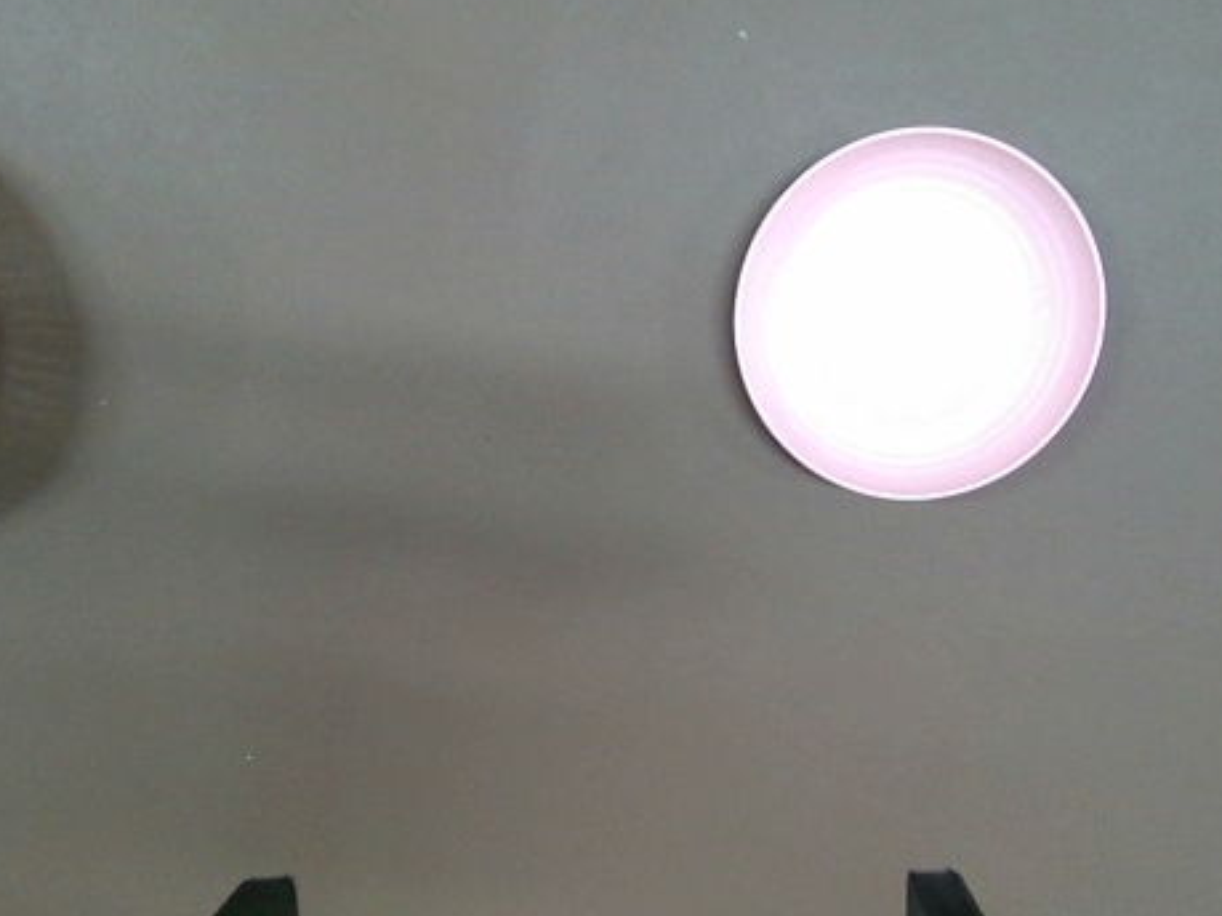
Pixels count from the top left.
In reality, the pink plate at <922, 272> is 19.8 cm wide.
